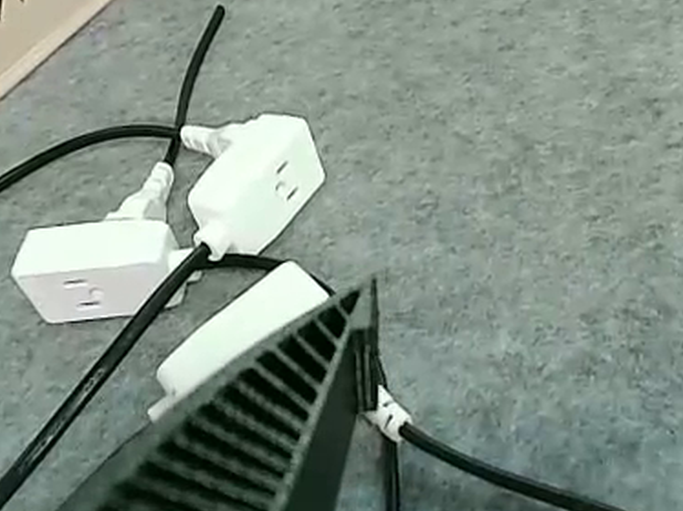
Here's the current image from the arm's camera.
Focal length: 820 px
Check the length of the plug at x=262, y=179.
5.4 cm.

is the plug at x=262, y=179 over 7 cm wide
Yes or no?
no

